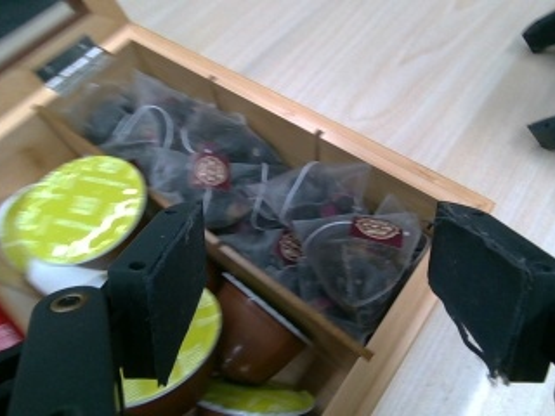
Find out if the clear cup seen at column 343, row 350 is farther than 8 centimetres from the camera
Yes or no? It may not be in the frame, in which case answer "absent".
absent

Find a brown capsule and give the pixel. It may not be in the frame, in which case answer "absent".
column 254, row 335

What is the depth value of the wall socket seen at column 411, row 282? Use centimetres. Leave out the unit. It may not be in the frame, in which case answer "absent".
absent

